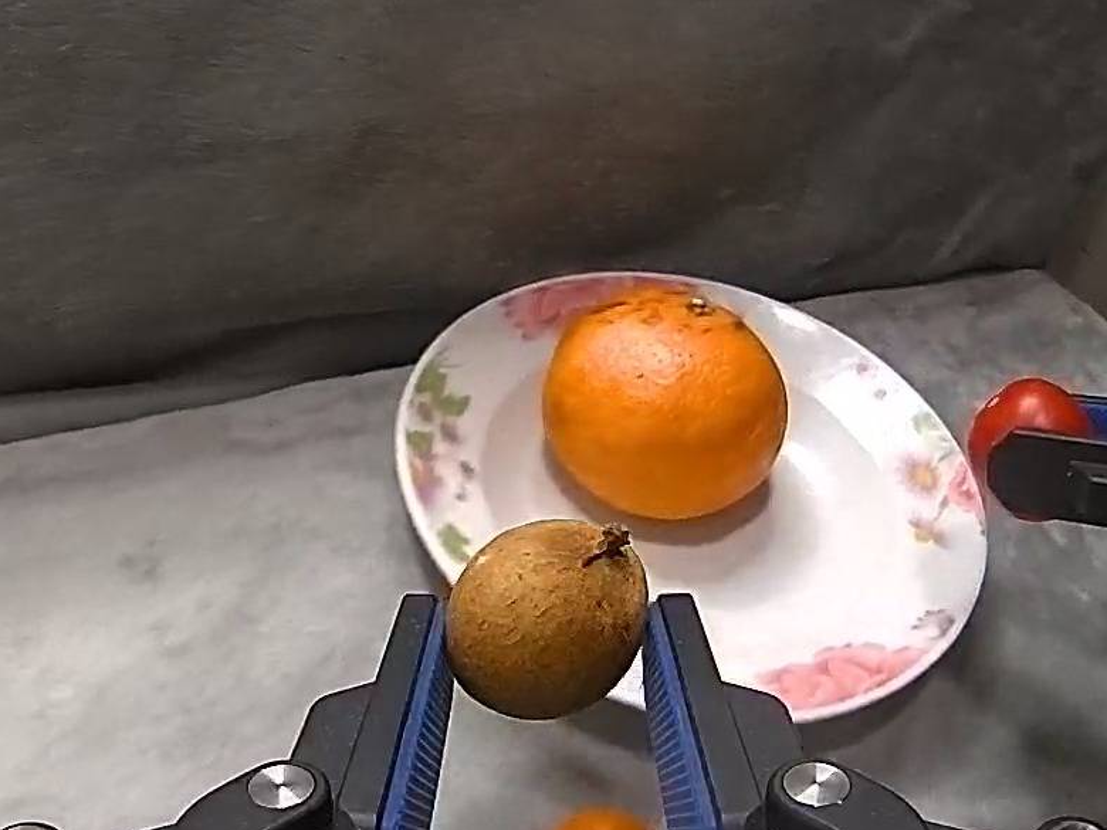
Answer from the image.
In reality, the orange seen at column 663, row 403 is 2.7 inches wide.
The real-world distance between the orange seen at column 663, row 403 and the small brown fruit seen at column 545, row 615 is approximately 5.2 inches.
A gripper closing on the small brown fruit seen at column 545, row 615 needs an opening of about 1.0 inches.
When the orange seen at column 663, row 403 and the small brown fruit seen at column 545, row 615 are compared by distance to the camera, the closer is the small brown fruit.
